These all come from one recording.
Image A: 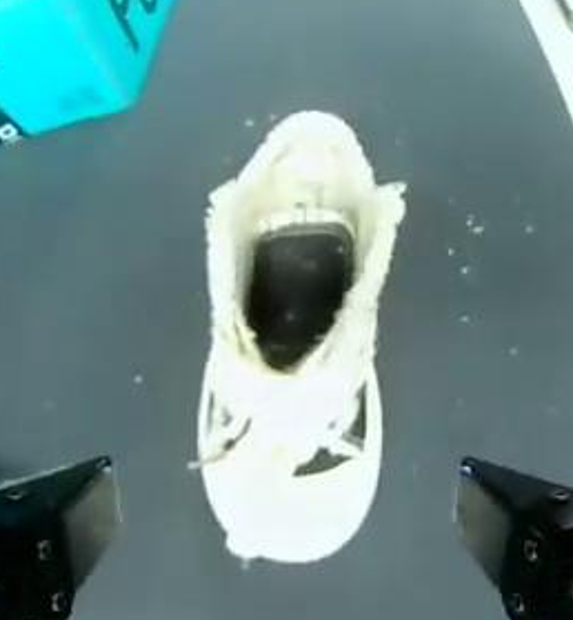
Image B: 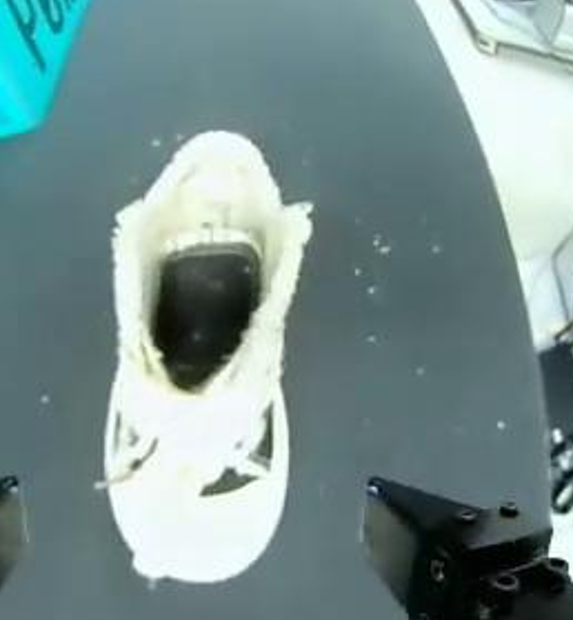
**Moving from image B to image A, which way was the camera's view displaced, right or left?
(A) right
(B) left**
B

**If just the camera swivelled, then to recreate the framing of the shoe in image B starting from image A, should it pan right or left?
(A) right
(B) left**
A

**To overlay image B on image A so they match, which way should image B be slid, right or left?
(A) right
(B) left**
A

